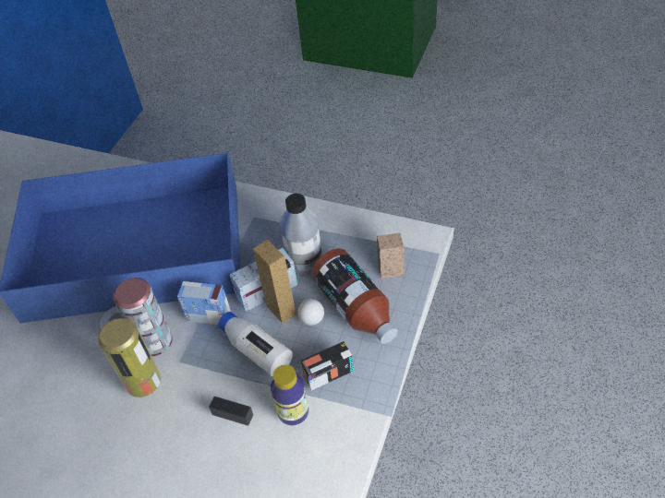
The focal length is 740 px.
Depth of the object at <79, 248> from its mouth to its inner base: 8 cm
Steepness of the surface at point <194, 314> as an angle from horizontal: 90 deg
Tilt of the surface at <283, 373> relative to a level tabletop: 0 deg
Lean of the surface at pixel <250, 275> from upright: 90 deg
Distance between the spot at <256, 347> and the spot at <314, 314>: 10 cm
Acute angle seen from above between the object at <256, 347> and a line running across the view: 42 deg
